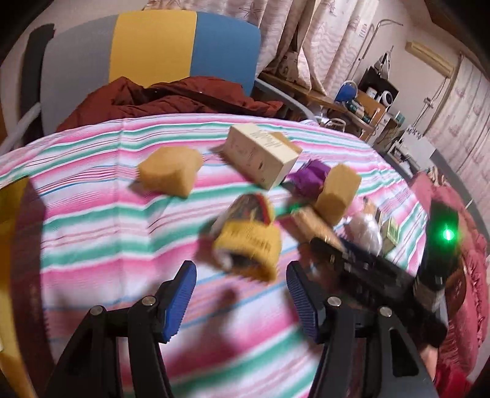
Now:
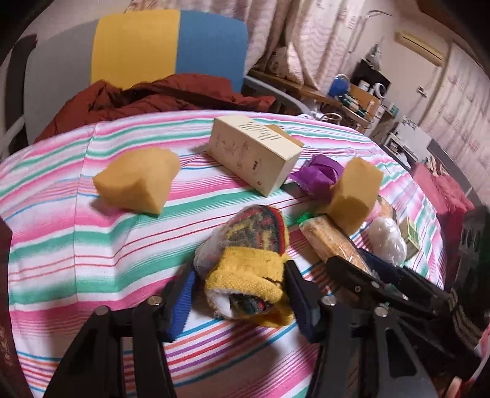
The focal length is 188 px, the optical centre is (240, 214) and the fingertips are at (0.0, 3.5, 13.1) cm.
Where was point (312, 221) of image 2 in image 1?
[300, 211]
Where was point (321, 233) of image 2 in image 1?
[307, 220]
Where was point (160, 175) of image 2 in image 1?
[191, 169]
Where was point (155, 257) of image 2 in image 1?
[183, 227]
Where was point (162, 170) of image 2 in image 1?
[192, 164]
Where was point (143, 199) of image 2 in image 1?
[176, 186]
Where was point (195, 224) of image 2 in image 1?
[214, 206]
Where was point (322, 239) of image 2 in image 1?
[308, 224]
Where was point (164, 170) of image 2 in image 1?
[194, 165]
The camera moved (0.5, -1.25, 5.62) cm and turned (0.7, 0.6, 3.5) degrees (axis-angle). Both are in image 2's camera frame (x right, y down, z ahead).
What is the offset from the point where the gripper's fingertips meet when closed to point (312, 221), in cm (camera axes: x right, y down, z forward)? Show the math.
Same point in image 1: (300, 211)
Lens distortion: small
Corrected for the turn = (300, 211) rotated by (-0.7, -0.6, -3.5) degrees = (298, 210)
Disparity in x = 298 - 312 = -14 px
Pixels from centre = 298 - 240 = 58 px
Depth = (focal length · move right - pixels from centre · move ahead) / disparity = (188 · 0.5 - 58 · 5.62) / (-14) = (94 - 325.96) / (-14) = -231.96 / (-14) = 16.6 cm
Right of the camera ≈ 6.7 cm
Down from the camera ≈ 0.7 cm
Offset = (right, down, depth) - fingertips = (6.7, 0.7, 16.6) - (0.0, 3.5, 13.1) = (6.7, -2.8, 3.5) cm
Between the fingers? no
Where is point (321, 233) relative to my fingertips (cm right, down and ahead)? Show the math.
Same point in image 1: (307, 220)
Lens distortion: too large to triangulate
Estimated depth ≈ 15.1 cm
Right of the camera ≈ 6.9 cm
Down from the camera ≈ 1.6 cm
Offset = (right, down, depth) - fingertips = (6.9, 1.6, 15.1) - (0.0, 3.5, 13.1) = (6.9, -1.9, 2.0) cm
Between the fingers? no
